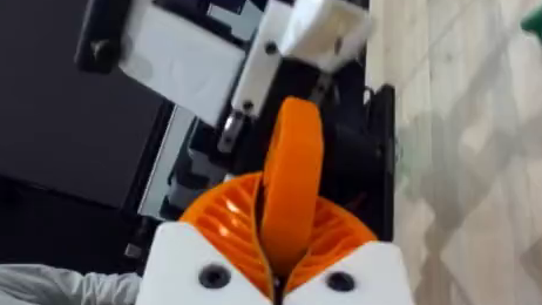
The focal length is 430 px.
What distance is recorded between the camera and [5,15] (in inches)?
73.50

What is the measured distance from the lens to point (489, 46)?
37.4 cm

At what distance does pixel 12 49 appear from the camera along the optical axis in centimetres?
184.4

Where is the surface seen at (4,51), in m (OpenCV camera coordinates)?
(-1.148, -0.437, 1.834)

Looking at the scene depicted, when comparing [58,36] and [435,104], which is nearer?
[435,104]

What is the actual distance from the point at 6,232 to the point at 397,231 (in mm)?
1694

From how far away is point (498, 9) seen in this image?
0.380 m

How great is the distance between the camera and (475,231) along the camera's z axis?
0.316m

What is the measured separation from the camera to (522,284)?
10.45 inches

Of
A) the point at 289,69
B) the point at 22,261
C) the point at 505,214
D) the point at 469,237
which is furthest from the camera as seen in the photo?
the point at 22,261

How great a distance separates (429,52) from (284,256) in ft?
1.224

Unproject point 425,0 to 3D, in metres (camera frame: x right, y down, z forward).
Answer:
(0.182, -0.180, 0.513)

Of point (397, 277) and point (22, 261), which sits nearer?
point (397, 277)

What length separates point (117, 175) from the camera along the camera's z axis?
6.226 ft

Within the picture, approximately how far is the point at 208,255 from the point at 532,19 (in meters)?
0.278

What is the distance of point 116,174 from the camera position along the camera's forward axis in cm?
189.6

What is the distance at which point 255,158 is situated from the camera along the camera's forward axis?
299 millimetres

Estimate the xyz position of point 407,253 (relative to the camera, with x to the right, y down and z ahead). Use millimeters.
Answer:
(121, 90, 381)

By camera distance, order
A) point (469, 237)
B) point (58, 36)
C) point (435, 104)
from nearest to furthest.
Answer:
point (469, 237) < point (435, 104) < point (58, 36)

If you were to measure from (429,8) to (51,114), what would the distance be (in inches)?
69.06

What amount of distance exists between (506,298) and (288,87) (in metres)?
0.194

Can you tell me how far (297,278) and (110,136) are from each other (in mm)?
1900
